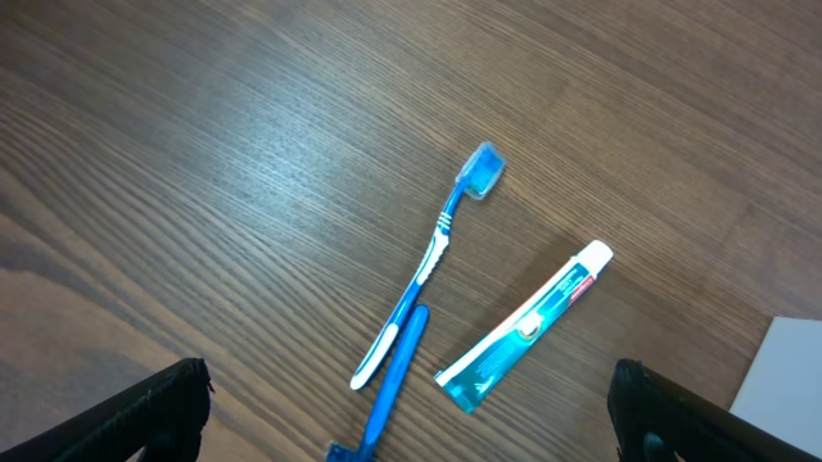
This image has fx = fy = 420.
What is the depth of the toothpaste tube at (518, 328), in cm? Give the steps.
True span ≈ 14.3 cm
Endpoints: (451, 396), (602, 244)
Span in the image = √((602 − 451)² + (396 − 244)²) = 214 px
Distance from the camera = focal length × true span / span in the image = 420 × 14.3 / 214 = 28.1 cm
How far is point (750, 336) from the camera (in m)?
0.297
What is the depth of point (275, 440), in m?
0.265
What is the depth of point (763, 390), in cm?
27.4
